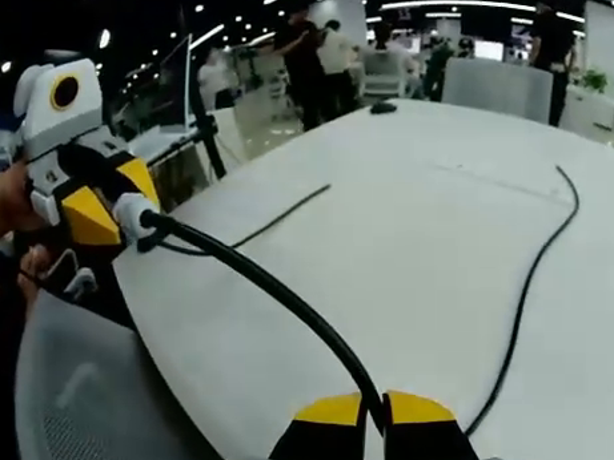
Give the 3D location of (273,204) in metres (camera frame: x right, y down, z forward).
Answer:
(-0.062, -0.048, 0.519)

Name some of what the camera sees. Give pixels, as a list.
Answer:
- cable gland (132, 214)

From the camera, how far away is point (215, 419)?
21.8 centimetres

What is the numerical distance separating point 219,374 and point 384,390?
170mm

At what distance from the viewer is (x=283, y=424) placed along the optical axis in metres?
0.203

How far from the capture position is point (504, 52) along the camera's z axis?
7.216ft

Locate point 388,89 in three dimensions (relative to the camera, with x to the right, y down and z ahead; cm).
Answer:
(80.1, -154.5, 270.0)

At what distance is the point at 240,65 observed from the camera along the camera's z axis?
15.869 feet

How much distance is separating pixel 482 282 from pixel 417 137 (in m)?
0.502

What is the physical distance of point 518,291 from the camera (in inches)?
9.53

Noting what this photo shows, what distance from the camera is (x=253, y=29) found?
183.74 inches

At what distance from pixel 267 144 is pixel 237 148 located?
4.235 feet

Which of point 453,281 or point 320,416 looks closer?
point 320,416

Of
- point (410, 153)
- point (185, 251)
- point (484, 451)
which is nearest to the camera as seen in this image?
point (484, 451)

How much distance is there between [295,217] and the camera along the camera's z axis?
46.5 centimetres

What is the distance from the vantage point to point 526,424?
0.441 feet

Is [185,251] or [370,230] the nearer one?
[370,230]

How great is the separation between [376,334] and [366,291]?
0.058 meters
